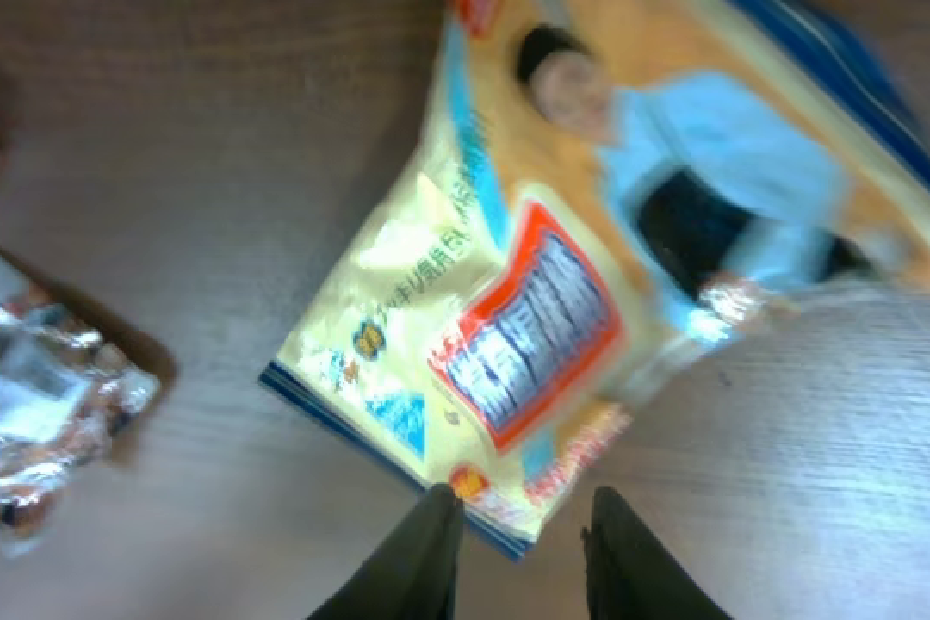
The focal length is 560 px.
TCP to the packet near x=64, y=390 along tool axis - 15.3 cm.
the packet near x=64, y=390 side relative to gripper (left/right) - Left.
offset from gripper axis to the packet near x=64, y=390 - Left by 22.1 cm, down by 7.5 cm.
